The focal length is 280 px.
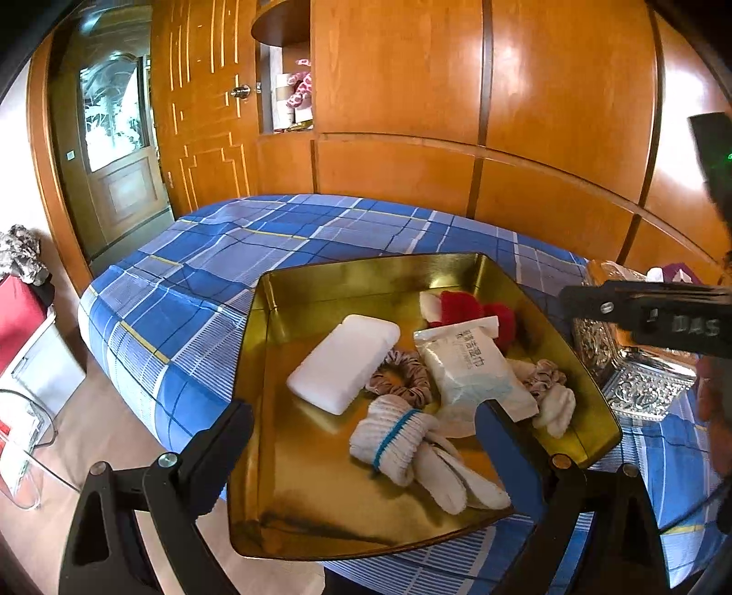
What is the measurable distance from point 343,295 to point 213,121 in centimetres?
135.4

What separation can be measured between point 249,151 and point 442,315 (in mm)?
1250

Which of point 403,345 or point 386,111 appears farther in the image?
point 386,111

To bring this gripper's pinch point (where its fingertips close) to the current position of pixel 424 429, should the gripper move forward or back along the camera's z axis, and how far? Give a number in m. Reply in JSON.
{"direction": "forward", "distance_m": 0.031}

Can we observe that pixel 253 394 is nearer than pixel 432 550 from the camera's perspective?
No

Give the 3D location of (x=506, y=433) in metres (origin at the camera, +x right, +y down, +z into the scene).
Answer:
(0.048, 0.038, 0.081)

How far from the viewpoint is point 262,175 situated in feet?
2.314

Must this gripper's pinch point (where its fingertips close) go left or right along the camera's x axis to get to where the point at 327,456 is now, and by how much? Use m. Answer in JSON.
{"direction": "left", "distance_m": 0.028}

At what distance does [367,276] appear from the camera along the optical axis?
0.325 metres

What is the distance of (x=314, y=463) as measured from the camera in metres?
0.191

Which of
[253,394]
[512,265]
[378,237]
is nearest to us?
[253,394]

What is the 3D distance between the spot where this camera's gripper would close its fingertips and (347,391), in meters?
0.079

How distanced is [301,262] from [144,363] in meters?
0.264

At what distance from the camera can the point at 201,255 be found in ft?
1.450

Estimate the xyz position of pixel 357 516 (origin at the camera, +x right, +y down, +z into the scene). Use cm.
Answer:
(-0.5, 13.7, 16.1)

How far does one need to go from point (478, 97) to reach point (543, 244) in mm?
324

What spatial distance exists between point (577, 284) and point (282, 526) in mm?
523

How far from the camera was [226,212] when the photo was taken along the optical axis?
1.977 feet

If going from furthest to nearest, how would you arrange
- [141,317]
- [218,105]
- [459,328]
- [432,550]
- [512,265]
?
[218,105] → [512,265] → [141,317] → [459,328] → [432,550]

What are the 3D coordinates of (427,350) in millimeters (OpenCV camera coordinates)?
(58, 29, 251)

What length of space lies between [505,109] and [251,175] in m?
1.144

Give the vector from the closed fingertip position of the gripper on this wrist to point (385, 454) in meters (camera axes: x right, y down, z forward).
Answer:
(0.014, 0.050, 0.031)

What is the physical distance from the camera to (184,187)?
132.7cm

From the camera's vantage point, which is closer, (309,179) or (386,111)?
(386,111)

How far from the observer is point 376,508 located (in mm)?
165

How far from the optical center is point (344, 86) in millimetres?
461

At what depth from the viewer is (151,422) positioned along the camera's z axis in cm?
24.3
